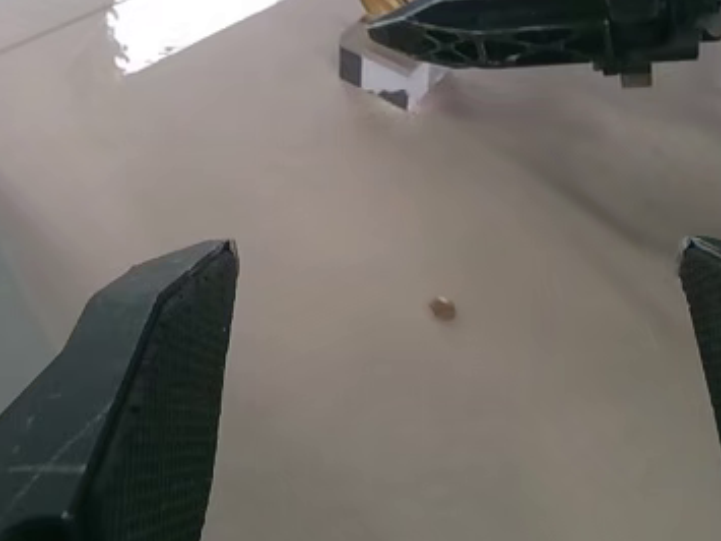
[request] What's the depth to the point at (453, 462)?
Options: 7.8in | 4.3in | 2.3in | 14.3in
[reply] 7.8in
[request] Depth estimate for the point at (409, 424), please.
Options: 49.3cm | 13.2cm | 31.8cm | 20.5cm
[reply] 20.5cm
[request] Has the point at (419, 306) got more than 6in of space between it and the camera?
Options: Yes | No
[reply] Yes
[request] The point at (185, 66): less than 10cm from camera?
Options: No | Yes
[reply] No
